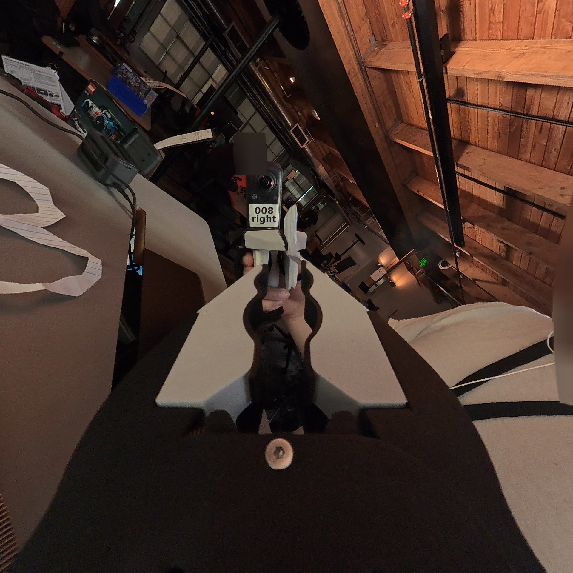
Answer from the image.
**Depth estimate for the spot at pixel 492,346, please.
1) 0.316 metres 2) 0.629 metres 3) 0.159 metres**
1

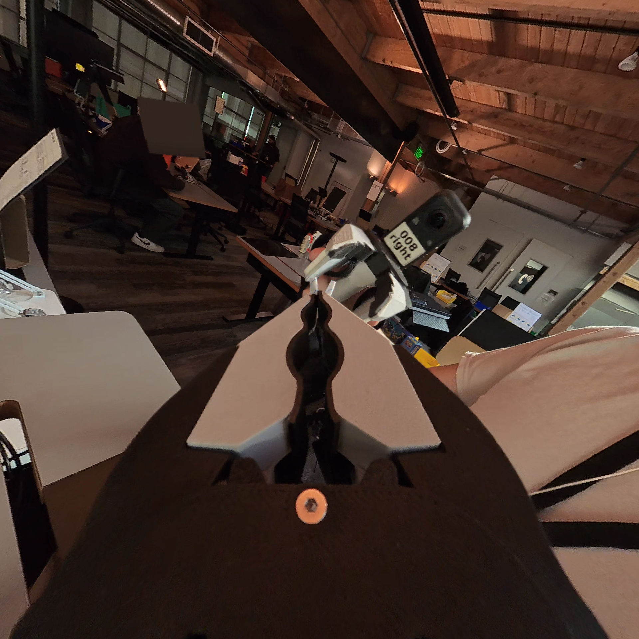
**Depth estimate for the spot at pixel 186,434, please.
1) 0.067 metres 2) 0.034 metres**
1

